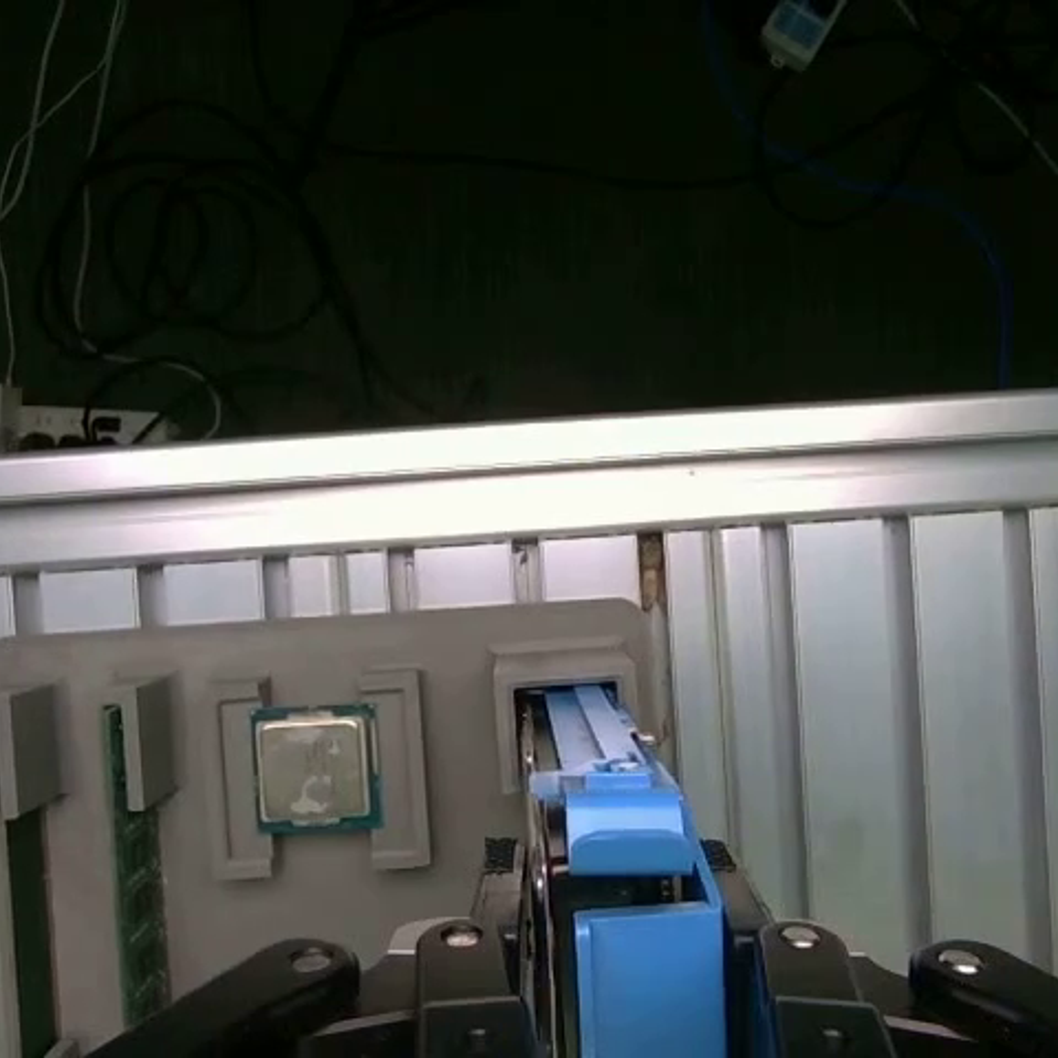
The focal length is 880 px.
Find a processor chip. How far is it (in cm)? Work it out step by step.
Position in the image: (318, 776)
Edges: (312, 707), (319, 826)
Apparent span = sqrt((319 - 312)^2 + (826 - 707)^2) = 119 px
True span ≈ 3.5 cm
Depth = focal length * true span / apparent span = 880 * 3.5 / 119 = 25.9 cm
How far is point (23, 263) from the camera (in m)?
1.099
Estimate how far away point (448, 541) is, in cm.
27.8
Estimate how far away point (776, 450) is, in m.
0.279
